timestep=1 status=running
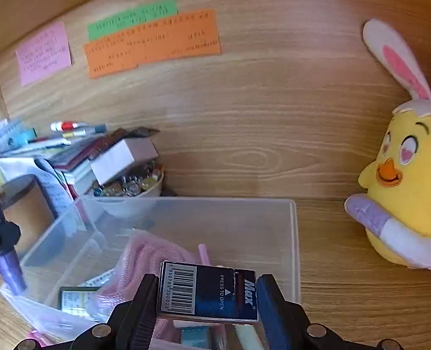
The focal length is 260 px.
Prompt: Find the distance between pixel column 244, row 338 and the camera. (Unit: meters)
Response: ~0.179 m.

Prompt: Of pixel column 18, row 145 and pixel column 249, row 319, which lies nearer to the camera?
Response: Pixel column 249, row 319.

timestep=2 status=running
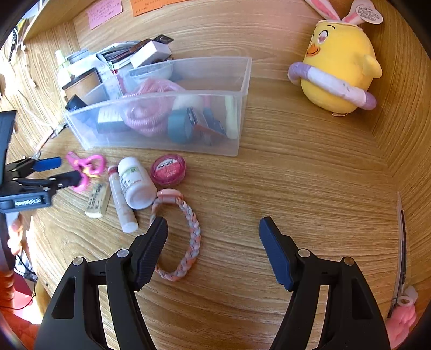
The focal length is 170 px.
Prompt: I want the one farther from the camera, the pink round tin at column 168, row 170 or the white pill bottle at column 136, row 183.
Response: The pink round tin.

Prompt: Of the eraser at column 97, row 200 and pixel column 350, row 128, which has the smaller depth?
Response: The eraser at column 97, row 200.

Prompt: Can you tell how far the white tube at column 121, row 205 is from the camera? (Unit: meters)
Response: ~0.131 m.

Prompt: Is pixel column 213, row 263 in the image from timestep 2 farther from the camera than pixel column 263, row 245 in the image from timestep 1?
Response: No.

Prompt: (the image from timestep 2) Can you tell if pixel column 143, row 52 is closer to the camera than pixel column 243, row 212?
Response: No.

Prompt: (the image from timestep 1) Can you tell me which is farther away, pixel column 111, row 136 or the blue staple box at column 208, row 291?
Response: Pixel column 111, row 136.

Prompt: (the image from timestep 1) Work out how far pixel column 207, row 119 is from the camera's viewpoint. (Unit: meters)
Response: ~0.357 m.

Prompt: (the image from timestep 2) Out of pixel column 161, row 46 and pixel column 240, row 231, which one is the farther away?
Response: Pixel column 161, row 46.

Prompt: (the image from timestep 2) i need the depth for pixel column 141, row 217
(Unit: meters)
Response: ~0.139 m.

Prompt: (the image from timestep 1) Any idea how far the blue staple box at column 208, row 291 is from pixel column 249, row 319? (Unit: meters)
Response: ~0.023 m.

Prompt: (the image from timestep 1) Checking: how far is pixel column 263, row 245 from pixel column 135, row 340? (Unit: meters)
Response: ~0.220 m.

